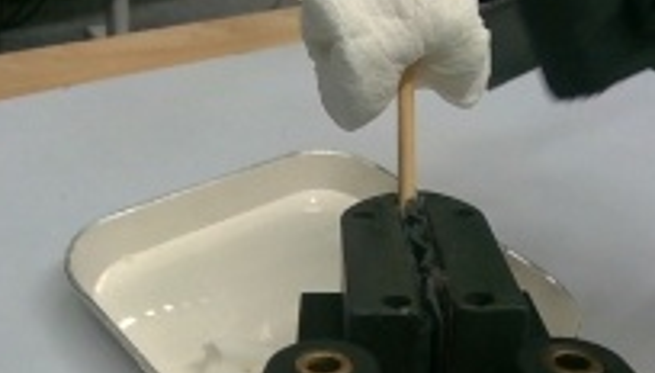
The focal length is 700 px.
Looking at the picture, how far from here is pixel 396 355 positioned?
0.251ft

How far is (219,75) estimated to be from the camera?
429 millimetres

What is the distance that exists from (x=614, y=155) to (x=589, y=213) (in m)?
0.078

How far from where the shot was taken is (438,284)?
83 millimetres

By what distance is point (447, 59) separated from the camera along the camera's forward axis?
3.57 inches

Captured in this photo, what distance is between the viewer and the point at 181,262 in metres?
0.276

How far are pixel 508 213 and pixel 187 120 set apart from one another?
0.570 ft

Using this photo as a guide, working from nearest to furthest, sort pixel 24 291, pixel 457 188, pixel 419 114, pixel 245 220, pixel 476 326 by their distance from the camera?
pixel 476 326, pixel 24 291, pixel 245 220, pixel 457 188, pixel 419 114

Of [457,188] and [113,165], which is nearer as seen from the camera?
[113,165]

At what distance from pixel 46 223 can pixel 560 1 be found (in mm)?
225

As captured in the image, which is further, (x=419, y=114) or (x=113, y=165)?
(x=419, y=114)

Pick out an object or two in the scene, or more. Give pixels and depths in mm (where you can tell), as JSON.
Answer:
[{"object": "wooden skewer", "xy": [406, 152]}, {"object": "white marshmallow", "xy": [393, 40], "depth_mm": 87}]

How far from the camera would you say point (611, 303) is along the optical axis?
11.63 inches

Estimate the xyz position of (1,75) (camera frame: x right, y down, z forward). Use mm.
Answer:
(-197, -66, 429)

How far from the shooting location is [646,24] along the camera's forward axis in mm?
139

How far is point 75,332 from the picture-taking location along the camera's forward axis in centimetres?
23.9

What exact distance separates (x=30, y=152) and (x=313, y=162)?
0.432ft

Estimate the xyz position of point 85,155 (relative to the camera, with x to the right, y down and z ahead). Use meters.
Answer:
(-0.115, -0.014, 0.333)
